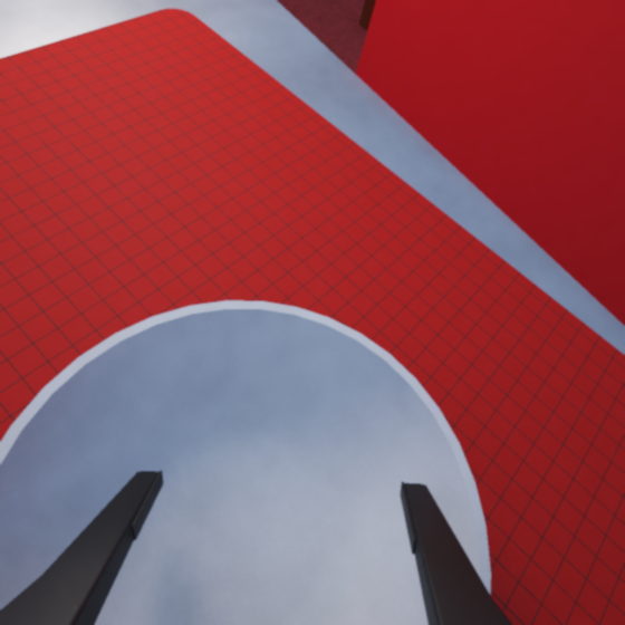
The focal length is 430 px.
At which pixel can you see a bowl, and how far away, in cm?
(243, 470), 14.6 cm

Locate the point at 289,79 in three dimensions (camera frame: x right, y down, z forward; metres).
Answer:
(-0.014, -0.140, 0.260)

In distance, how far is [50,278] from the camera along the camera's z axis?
0.171m

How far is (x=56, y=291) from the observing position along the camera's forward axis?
0.169 meters

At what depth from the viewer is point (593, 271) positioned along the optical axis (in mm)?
534

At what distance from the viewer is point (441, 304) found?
0.657ft

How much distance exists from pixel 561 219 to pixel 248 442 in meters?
0.531

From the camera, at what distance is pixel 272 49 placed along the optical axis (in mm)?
272

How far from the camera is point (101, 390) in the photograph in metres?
0.130

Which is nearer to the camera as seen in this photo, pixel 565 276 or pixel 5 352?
pixel 5 352

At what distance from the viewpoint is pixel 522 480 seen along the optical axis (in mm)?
167

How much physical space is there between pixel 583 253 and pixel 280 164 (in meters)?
0.468

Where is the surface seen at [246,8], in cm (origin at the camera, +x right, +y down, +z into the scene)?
(-4.4, -20.3, 28.9)

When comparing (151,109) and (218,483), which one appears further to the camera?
(151,109)

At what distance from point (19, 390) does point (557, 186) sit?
570 millimetres

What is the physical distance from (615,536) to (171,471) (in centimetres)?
16.5

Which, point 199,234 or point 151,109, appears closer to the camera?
point 199,234

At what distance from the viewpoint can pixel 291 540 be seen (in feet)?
0.456
